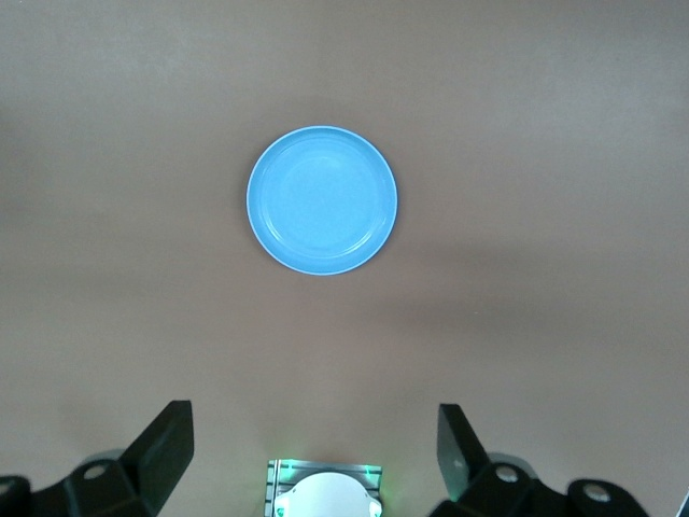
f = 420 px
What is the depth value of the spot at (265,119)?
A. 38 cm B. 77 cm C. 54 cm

C

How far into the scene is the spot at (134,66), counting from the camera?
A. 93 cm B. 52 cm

B

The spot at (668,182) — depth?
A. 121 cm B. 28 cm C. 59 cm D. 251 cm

C

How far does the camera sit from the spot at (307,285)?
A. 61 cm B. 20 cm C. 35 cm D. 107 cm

A

